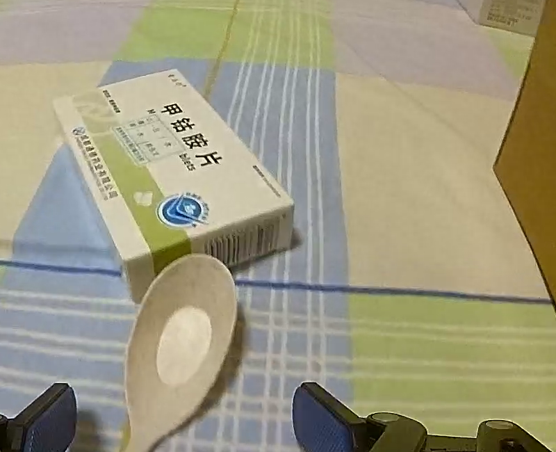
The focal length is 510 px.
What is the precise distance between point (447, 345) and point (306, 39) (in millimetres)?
248

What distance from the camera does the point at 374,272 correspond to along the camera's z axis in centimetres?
21.3

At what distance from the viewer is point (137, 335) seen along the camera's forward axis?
17.2 cm

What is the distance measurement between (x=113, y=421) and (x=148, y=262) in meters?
0.057

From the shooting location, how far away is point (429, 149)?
27.8 centimetres

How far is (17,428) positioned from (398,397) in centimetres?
12.8

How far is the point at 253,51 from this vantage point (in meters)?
0.337

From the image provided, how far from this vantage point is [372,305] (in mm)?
201

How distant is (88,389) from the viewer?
6.40 inches

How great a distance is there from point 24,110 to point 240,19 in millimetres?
180

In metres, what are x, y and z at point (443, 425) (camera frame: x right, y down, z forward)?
(0.060, 0.067, 0.167)

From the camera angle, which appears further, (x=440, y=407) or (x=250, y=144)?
(x=250, y=144)

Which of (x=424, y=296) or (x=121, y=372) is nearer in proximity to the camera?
(x=121, y=372)

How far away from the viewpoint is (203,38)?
34.6 centimetres

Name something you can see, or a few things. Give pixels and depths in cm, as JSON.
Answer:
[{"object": "white-and-green medicine box", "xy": [173, 183], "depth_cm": 20.2}, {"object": "checked tablecloth", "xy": [423, 357], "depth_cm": 18.6}, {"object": "white spoon", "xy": [180, 336], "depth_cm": 17.2}]

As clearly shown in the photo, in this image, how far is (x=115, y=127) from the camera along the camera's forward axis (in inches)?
8.89

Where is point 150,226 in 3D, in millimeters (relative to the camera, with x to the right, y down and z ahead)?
(-46, 0, 185)

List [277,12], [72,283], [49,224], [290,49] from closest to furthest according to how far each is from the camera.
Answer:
1. [72,283]
2. [49,224]
3. [290,49]
4. [277,12]
